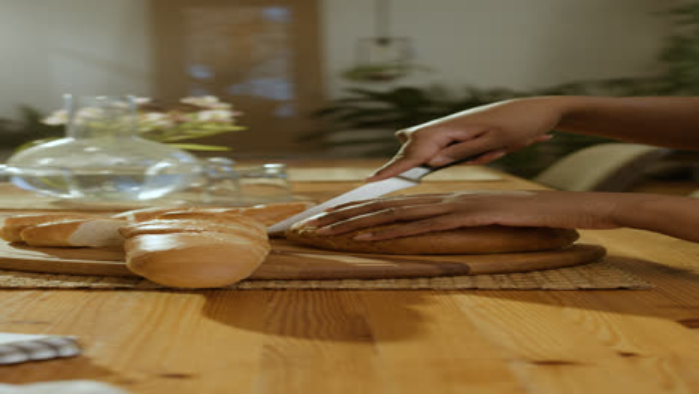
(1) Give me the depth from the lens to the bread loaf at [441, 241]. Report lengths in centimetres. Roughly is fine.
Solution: About 77 centimetres from the camera.
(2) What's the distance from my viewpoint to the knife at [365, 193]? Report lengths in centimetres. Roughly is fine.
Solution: I'd say 83 centimetres.
